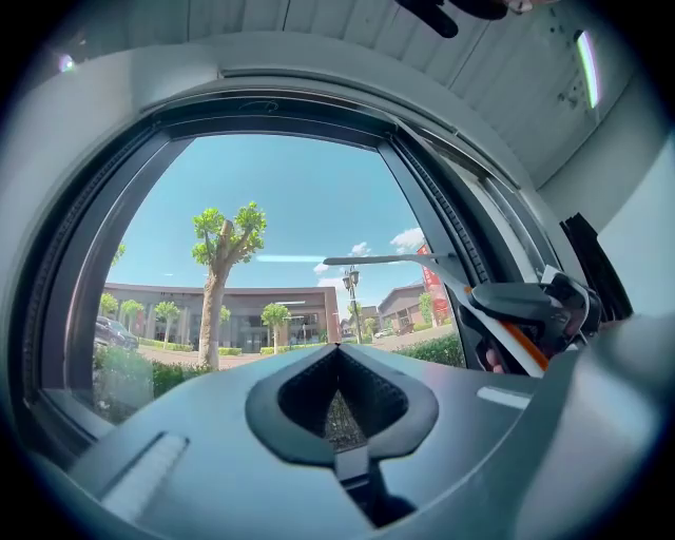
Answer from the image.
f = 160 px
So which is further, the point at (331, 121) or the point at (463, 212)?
point at (331, 121)

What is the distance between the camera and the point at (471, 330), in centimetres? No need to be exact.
11

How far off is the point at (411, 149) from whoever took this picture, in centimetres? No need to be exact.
37

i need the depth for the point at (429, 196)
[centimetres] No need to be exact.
31

